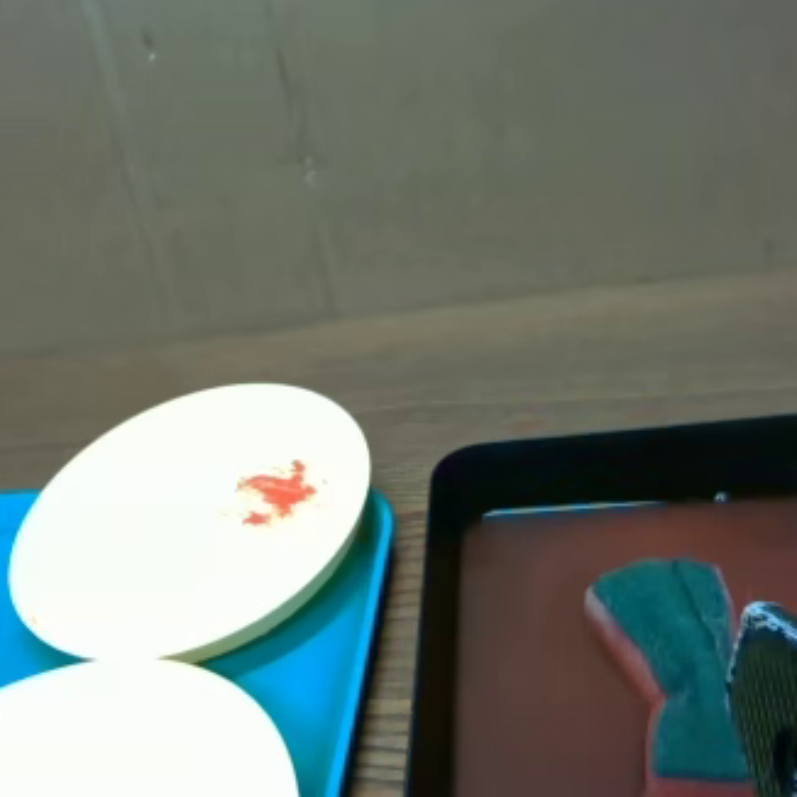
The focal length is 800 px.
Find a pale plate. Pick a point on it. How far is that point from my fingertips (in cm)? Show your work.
Where the fingertips would meet: pixel (345, 644), depth ~ 9.5 cm
Pale plate: pixel (167, 565), depth ~ 39.0 cm
Ahead = object depth - fingertip depth = 39.0 - 9.5 = 29.5 cm
Right of the fingertips ~ -8.8 cm
Down from the fingertips ~ 7.0 cm
Straight-line distance = sqrt(ahead**2 + right**2 + down**2) = sqrt(29.5**2 + (-8.8)**2 + 7.0**2) = 31.6 cm
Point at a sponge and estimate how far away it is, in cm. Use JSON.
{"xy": [656, 602], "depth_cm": 28.5}
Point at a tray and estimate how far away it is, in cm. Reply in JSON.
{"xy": [301, 663], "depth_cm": 32.9}
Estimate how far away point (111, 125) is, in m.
0.62
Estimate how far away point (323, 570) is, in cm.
35.1
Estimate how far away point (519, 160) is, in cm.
57.6
